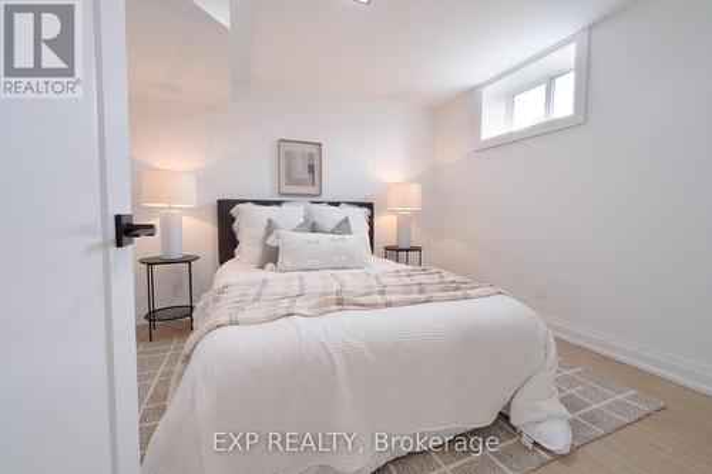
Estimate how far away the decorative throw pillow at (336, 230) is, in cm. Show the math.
Edge pixels: (311, 225), (350, 225)
Actual size ≈ 34.0 cm
Apparent size = 350 - 311 = 39 px
Focal length ≈ 310 px
Distance from the camera = focal length · actual size / apparent size = 310 · 34.0 / 39 = 270.3 cm
